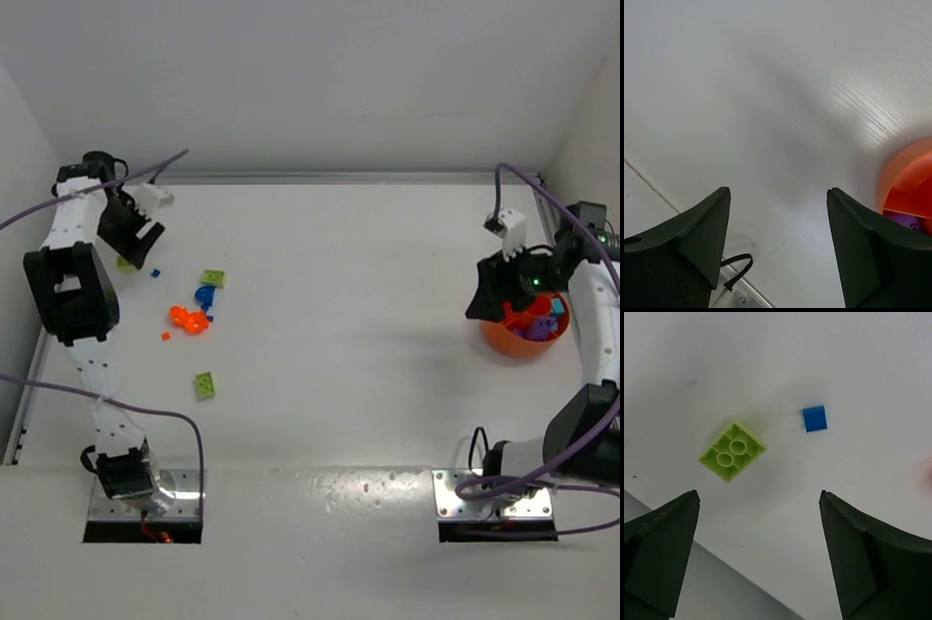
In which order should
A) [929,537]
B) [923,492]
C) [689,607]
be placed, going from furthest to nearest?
[689,607]
[929,537]
[923,492]

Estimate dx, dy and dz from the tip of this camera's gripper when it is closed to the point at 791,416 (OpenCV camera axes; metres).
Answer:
(0.021, -0.056, 0.042)

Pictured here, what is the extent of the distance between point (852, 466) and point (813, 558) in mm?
132

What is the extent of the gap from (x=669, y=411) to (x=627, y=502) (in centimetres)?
18.7

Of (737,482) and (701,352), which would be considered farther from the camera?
(737,482)

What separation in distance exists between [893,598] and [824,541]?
0.686ft

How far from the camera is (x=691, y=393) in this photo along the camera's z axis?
7.31 inches

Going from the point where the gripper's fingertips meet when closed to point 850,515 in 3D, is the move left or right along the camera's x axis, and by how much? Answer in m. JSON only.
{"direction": "right", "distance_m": 0.041}

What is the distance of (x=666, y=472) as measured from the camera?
0.758ft

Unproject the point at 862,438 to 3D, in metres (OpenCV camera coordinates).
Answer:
(0.066, -0.021, 0.197)

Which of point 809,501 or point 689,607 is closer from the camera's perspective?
point 809,501

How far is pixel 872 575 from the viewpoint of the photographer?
7.7 cm

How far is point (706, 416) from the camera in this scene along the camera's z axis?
0.643 feet

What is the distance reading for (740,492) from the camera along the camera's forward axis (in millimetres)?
239

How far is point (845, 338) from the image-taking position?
15.8 cm

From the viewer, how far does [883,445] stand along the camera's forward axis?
200 mm

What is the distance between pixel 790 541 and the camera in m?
0.275

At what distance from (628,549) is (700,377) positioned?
0.447ft

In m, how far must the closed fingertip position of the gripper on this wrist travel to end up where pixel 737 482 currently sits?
0.087

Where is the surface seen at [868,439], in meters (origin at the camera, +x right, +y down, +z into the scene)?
(0.071, -0.020, 0.197)

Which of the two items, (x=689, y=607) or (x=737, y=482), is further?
(x=689, y=607)

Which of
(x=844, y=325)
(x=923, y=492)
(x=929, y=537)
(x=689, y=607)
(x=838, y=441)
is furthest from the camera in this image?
(x=689, y=607)

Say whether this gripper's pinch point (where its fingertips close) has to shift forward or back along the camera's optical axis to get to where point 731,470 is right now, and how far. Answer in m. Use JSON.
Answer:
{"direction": "forward", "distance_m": 0.055}

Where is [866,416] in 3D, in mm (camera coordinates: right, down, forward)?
(65, -37, 187)

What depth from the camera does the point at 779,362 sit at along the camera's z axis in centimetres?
16.9

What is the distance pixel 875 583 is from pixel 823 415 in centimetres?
13.0

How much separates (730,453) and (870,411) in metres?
0.108
